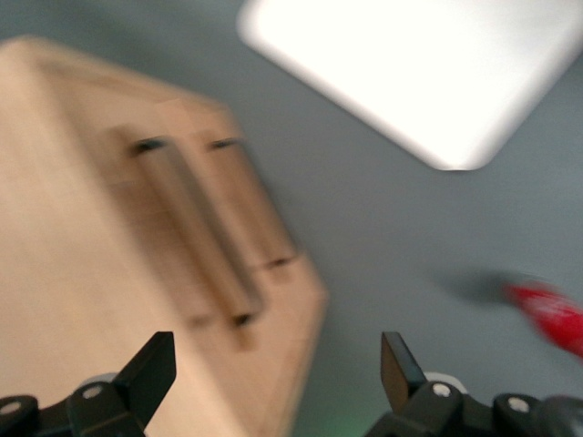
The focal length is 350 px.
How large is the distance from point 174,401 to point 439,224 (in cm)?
41.2

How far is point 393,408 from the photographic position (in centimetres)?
11.8

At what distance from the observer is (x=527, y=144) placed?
462 mm

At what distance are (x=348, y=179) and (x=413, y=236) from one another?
127mm

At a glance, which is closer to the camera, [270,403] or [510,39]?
[270,403]

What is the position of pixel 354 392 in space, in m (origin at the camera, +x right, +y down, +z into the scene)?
(0.099, 0.291, 0.585)

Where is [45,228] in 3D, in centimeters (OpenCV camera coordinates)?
(-17.5, 0.6, 24.3)

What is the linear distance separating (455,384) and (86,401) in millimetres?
102

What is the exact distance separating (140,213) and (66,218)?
1.87 inches

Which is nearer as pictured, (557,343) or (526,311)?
(557,343)

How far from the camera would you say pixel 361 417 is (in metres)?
0.59

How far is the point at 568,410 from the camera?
0.09m

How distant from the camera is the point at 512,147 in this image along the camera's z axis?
1.534 feet

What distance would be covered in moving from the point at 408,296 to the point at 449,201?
0.509 feet

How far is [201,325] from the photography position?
0.868ft

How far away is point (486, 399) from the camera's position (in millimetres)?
538

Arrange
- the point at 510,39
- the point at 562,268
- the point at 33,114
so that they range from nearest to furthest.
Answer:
the point at 33,114 < the point at 510,39 < the point at 562,268

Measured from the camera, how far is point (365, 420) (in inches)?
23.21

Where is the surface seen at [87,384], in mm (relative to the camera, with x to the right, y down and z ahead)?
(-59, 47, 99)

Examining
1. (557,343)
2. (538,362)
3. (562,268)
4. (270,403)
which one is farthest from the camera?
(538,362)

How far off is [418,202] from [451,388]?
441 millimetres

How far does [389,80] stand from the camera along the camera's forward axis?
484 mm

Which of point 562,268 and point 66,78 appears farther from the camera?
point 562,268
